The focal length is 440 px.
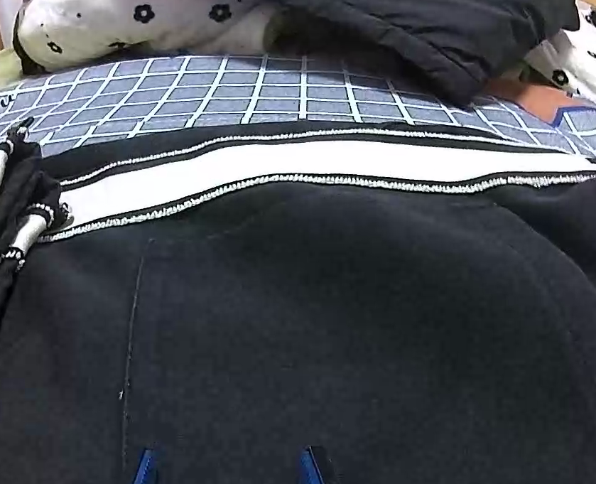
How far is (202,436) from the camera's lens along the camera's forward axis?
0.113 m

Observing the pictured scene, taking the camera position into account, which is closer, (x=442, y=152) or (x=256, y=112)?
(x=442, y=152)

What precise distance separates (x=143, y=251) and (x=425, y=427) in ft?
0.431

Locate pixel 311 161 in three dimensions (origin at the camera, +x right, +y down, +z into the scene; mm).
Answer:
(7, -40, 214)

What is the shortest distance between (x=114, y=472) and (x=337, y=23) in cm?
40.7

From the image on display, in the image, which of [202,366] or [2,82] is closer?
[202,366]

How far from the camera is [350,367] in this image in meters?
0.133

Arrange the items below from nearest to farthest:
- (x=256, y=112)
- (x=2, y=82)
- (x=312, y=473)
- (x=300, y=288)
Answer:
(x=312, y=473)
(x=300, y=288)
(x=256, y=112)
(x=2, y=82)

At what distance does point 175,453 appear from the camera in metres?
0.107

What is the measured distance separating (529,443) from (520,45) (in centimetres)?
43.4

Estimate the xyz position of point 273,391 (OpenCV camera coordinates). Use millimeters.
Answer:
(-7, 45, 126)

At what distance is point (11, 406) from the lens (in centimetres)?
11.5

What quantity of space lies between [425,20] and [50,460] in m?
0.439

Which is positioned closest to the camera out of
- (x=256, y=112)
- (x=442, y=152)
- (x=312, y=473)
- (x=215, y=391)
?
(x=312, y=473)

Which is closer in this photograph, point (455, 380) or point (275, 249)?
point (455, 380)

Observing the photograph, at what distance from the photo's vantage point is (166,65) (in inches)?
17.85

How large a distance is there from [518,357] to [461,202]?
0.269ft

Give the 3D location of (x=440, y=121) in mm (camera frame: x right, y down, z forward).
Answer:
(120, -105, 350)

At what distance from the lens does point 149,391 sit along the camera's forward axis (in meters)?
0.124

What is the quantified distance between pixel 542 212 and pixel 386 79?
0.972 feet

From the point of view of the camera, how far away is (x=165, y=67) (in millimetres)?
450

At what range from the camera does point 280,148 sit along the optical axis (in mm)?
222

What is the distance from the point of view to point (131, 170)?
22.5 centimetres
